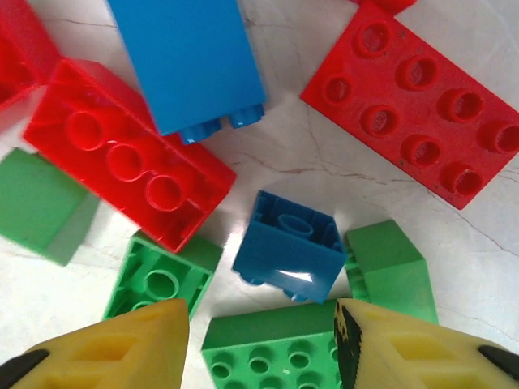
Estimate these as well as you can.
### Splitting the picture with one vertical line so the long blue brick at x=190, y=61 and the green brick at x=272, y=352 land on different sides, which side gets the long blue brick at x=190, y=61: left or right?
left

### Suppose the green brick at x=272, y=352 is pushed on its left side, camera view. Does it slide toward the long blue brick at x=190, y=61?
no

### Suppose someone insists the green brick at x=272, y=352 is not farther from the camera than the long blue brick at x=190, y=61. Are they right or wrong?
wrong

